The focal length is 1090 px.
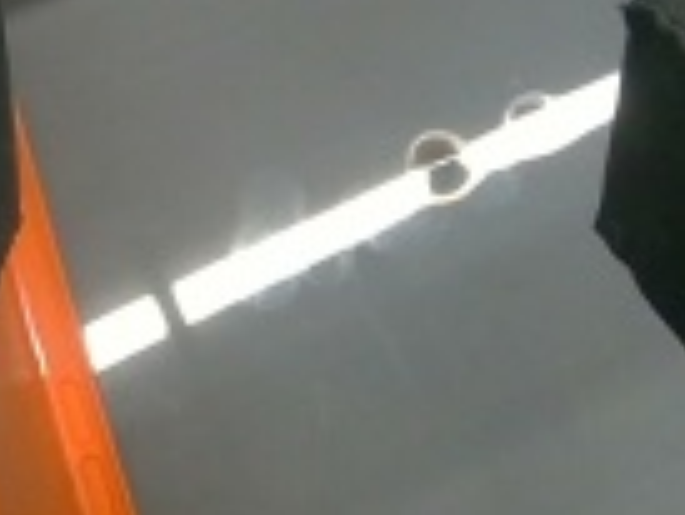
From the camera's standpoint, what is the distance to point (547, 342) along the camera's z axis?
0.702 ft

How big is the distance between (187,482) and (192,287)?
36 mm

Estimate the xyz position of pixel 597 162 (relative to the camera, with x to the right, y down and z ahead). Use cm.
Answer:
(5.1, -2.0, 22.5)

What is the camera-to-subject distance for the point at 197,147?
0.703ft

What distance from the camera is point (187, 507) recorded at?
0.644 feet

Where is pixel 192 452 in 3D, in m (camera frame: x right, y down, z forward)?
(-0.028, 0.035, 0.199)

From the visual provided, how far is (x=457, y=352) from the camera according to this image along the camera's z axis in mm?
211

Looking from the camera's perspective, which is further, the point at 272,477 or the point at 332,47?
the point at 332,47

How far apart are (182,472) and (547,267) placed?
8.1 cm

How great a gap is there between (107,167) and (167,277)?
25 millimetres

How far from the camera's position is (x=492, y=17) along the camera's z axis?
0.231 m

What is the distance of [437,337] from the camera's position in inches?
8.30

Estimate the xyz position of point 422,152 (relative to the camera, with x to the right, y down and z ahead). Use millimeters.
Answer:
(16, -21, 221)

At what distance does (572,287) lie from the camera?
0.217 metres

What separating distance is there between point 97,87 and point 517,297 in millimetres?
93

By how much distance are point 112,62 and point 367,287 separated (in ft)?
0.226

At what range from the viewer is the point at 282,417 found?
0.203m

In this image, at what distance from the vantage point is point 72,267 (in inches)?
8.04

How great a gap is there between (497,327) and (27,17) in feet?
0.371
